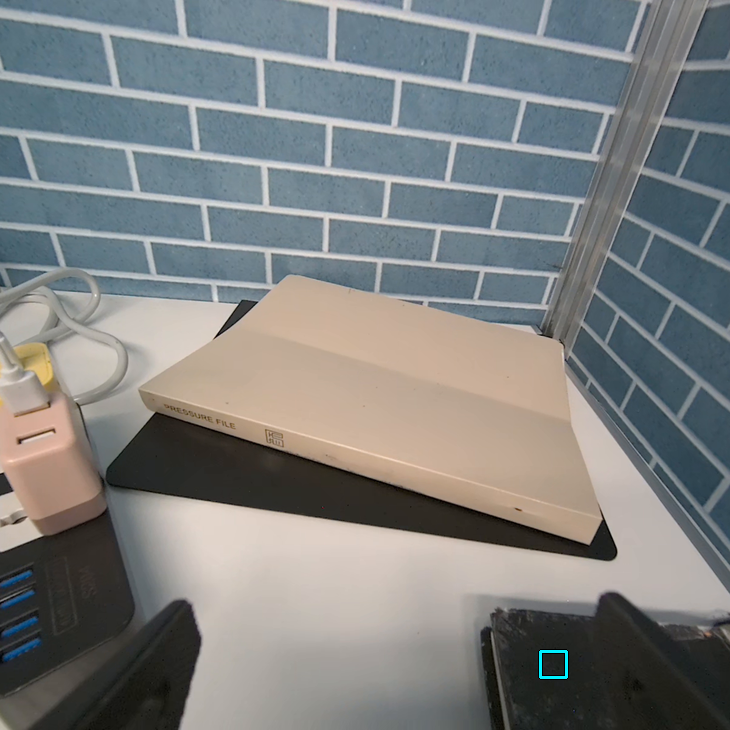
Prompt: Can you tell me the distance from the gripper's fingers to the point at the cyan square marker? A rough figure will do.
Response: 5 in

